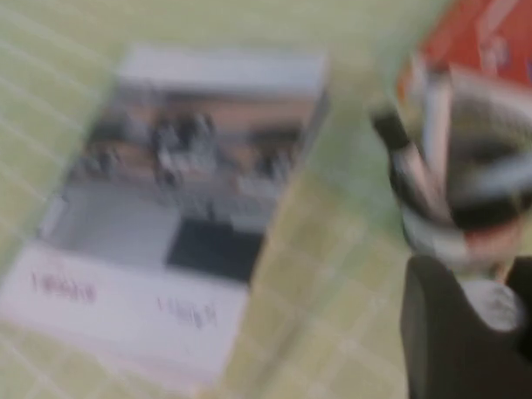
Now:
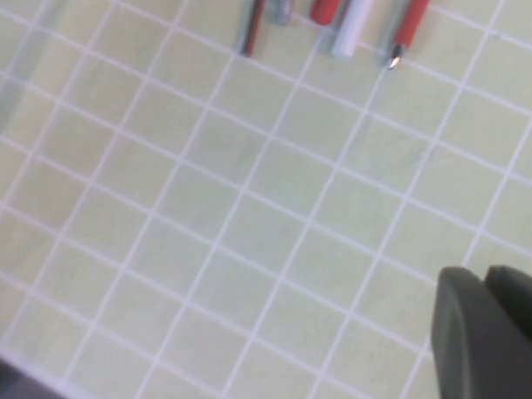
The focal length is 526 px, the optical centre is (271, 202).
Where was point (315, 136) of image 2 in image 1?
out of view
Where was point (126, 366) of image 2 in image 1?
out of view
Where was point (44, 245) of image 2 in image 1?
out of view
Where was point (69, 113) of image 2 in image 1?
out of view
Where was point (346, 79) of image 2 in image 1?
out of view
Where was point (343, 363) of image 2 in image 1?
out of view
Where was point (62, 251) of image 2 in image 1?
out of view
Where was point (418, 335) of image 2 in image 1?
out of view
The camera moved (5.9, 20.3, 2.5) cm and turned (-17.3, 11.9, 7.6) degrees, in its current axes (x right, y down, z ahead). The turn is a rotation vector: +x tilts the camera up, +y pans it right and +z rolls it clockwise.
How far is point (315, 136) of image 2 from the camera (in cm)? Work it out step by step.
Match in image 1: out of view, so can't triangulate
Depth ≈ 34.6 cm
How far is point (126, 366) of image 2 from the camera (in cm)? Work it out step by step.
Match in image 1: out of view, so can't triangulate
Depth ≈ 34.2 cm
